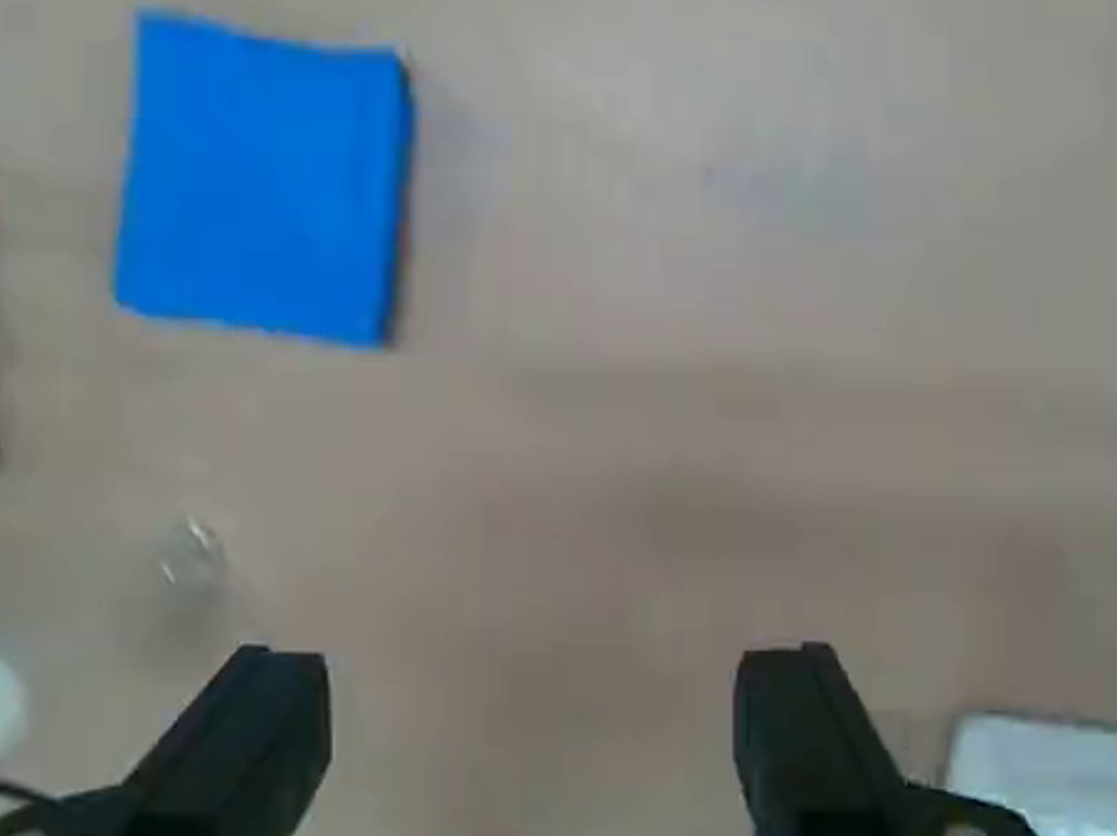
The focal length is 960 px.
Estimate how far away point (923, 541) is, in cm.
60.5
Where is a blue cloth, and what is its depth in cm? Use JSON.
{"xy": [272, 146], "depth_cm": 59.3}
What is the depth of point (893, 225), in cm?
57.8
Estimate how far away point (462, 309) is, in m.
0.620
